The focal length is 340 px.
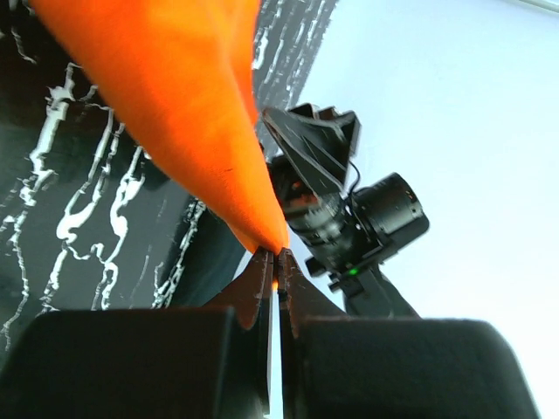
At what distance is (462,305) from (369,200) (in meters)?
0.42

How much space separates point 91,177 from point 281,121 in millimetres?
119

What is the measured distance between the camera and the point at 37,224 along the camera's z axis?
0.16 meters

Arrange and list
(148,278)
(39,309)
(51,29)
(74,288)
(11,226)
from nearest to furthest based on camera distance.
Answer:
(51,29)
(11,226)
(39,309)
(74,288)
(148,278)

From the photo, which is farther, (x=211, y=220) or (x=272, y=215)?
(x=211, y=220)

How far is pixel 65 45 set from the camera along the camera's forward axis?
0.14 metres

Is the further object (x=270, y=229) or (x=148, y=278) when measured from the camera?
(x=148, y=278)

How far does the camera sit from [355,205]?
0.34 m

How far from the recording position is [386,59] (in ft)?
2.03

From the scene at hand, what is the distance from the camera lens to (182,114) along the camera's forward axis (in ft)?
0.46

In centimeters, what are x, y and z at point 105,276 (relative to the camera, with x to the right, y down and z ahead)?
(-12.5, 4.5, 24.1)

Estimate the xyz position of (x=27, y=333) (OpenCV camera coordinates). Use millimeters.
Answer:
(-25, 12, 34)

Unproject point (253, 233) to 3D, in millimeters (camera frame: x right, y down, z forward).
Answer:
(-11, 8, 135)

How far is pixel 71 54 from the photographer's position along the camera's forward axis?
5.50 inches

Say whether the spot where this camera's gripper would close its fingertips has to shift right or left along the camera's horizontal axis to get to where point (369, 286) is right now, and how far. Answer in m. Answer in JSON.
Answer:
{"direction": "right", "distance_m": 0.087}

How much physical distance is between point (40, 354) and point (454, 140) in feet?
2.24

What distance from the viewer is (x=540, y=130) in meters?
0.58

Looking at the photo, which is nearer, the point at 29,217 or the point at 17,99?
the point at 17,99

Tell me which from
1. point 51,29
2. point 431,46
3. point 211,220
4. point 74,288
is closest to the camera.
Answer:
point 51,29

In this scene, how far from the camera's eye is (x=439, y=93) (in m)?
0.61

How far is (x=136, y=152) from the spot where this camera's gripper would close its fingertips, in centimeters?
12.5

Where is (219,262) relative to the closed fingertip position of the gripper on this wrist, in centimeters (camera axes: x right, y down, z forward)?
(-7.9, 4.6, 30.3)

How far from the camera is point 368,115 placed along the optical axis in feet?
2.07

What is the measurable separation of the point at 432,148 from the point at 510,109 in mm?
143

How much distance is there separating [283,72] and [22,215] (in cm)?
36.2

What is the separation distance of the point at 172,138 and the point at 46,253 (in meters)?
0.10

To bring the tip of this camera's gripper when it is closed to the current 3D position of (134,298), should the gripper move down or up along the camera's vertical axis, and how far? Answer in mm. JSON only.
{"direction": "down", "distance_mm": 58}
